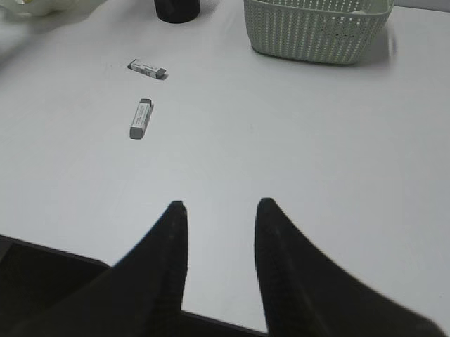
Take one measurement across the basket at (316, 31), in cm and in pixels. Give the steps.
Real span ≈ 17.8 cm
Opposite edges: (247, 32), (378, 32)
Apparent span = 378 − 247 = 131 px
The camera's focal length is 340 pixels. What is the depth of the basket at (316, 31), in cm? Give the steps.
Depth = focal length × real span ÷ apparent span = 340 × 17.8 ÷ 131 = 46.2 cm
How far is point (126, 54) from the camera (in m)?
0.54
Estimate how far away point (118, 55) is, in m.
0.53
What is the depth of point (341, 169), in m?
0.40
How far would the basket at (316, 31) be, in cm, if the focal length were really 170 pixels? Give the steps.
Depth = focal length × real span ÷ apparent span = 170 × 17.8 ÷ 131 = 23.1 cm
